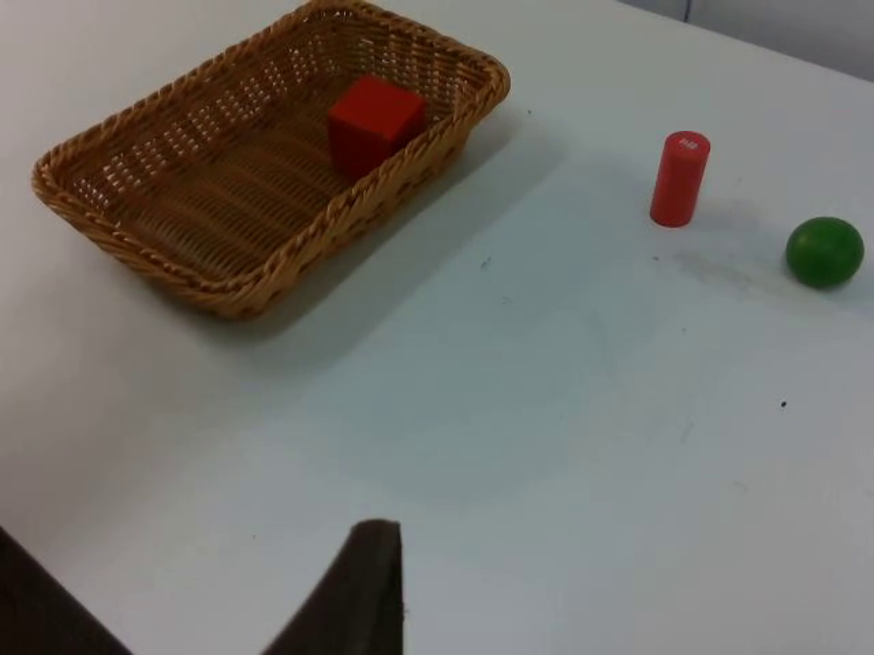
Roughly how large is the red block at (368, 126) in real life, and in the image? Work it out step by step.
Physical size ≈ 7.0 cm
Opposite edges: (333, 161), (405, 90)
Apparent size = √((405 - 333)² + (161 - 90)²) = 101 px
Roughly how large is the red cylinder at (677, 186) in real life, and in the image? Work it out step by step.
Physical size ≈ 6.4 cm
Opposite edges: (669, 225), (690, 132)
Apparent size = √((690 - 669)² + (225 - 132)²) = 95 px
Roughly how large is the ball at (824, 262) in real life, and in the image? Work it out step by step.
Physical size ≈ 4.3 cm
Opposite edges: (824, 217), (824, 287)
Apparent size = 287 - 217 = 70 px
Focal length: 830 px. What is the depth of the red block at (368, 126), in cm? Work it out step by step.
Distance from the camera = focal length × physical size / apparent size = 830 × 7.0 / 101 = 57.5 cm
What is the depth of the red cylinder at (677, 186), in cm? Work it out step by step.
Distance from the camera = focal length × physical size / apparent size = 830 × 6.4 / 95 = 55.9 cm
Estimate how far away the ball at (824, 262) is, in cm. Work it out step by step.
Distance from the camera = focal length × physical size / apparent size = 830 × 4.3 / 70 = 51.0 cm
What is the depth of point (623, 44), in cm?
73.2
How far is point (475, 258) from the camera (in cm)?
56.3
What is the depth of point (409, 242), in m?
0.576
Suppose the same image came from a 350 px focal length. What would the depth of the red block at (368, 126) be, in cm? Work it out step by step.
Distance from the camera = focal length × physical size / apparent size = 350 × 7.0 / 101 = 24.3 cm
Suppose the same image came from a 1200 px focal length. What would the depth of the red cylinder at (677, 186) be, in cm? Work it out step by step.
Distance from the camera = focal length × physical size / apparent size = 1200 × 6.4 / 95 = 80.8 cm
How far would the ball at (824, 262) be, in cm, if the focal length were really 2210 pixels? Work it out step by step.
Distance from the camera = focal length × physical size / apparent size = 2210 × 4.3 / 70 = 135.8 cm
